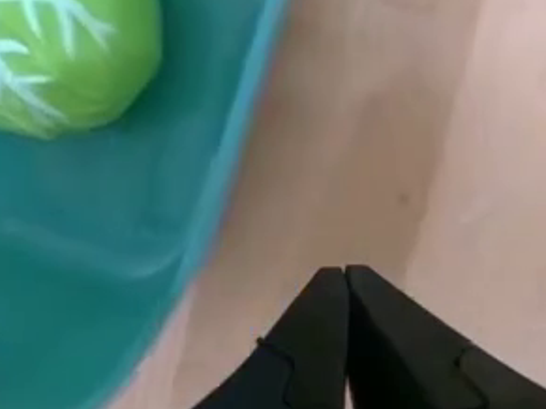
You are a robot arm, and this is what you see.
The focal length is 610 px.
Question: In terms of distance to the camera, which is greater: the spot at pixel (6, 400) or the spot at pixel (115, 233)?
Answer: the spot at pixel (115, 233)

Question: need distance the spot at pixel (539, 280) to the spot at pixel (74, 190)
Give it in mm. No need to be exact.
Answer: 110 mm

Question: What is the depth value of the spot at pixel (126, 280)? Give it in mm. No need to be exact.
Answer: 147 mm

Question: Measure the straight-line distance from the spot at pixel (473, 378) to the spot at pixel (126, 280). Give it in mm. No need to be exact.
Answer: 99 mm

